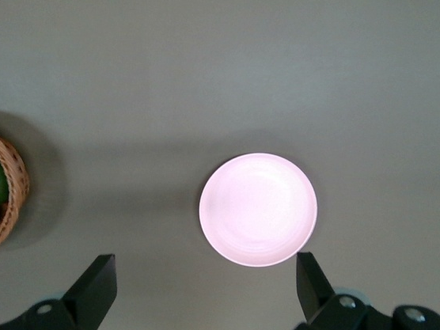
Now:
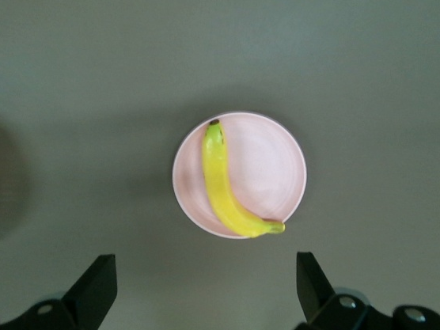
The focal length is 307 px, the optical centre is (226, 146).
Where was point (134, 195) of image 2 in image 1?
[161, 216]
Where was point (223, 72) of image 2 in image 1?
[253, 118]
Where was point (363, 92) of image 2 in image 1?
[370, 147]
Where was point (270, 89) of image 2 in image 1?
[291, 136]
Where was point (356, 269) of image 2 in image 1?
hidden
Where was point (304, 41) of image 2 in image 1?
[323, 100]
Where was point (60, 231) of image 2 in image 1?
[86, 244]
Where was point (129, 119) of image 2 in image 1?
[166, 148]
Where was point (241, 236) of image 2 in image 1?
[253, 264]
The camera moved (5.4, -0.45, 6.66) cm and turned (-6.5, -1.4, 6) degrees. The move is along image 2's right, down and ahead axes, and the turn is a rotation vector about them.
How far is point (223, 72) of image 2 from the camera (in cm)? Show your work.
Same point in image 1: (253, 118)
Lens distortion: small
With the camera's turn undone = (253, 118) rotated by (6.5, 1.4, -6) degrees = (256, 79)
Shift in x = 256 - 223 = 33 px
Pixels from centre = 256 - 226 = 30 px
Depth = (focal length × move right - pixels from centre × move ahead) / shift = (307 × 5.4 - 30 × 6.66) / 33 = (1657.8 - 199.8) / 33 = 1458 / 33 = 44.2 cm
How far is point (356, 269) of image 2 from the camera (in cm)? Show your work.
Same point in image 1: hidden, so can't triangulate
Depth ≈ 51.7 cm
